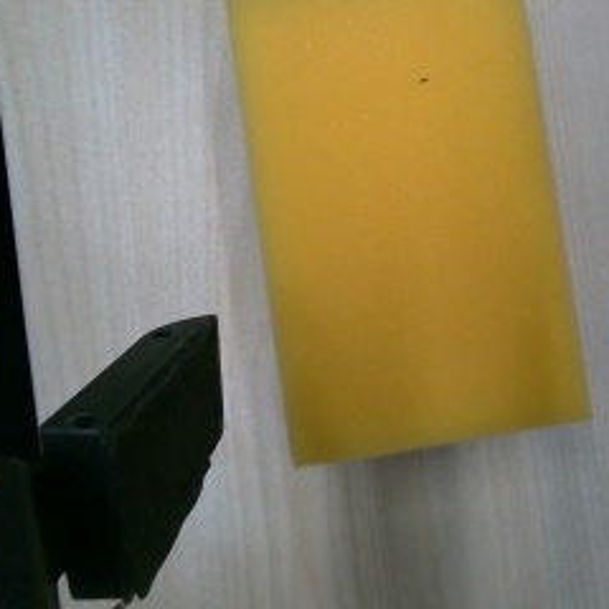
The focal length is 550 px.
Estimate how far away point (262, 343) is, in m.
0.158
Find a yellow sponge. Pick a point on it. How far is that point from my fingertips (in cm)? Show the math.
Where the fingertips would meet: pixel (420, 336), depth ≈ 11.2 cm
Yellow sponge: pixel (412, 249), depth ≈ 12.5 cm
Forward = object depth - fingertip depth = 12.5 - 11.2 = 1.3 cm
Right of the fingertips ≈ -0.1 cm
Down from the fingertips ≈ -1.9 cm
Total distance = √(forward² + right² + down²) = √(1.3² + (-0.1)² + (-1.9)²) = 2.3 cm
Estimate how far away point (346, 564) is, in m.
0.158
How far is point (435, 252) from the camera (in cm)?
12.5
